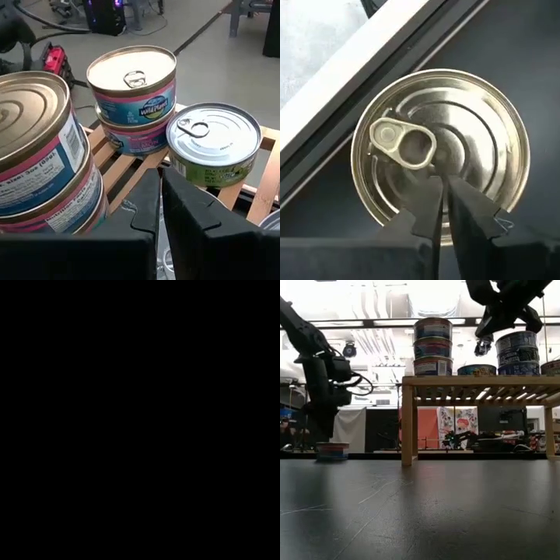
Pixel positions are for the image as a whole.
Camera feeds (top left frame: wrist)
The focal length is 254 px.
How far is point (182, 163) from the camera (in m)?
0.22
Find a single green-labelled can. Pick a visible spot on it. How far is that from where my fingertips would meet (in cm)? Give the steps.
Where the fingertips would meet: at (165, 181), depth: about 10.9 cm
Single green-labelled can: at (218, 148), depth: about 22.1 cm
Ahead = object depth - fingertip depth = 22.1 - 10.9 = 11.2 cm
Right of the fingertips: about 5.8 cm
Down from the fingertips: about -1.0 cm
Total distance = sqrt(ahead^2 + right^2 + down^2) = sqrt(11.2^2 + 5.8^2 + (-1.0)^2) = 12.7 cm
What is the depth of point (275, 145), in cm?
25.9
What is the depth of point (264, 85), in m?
2.17
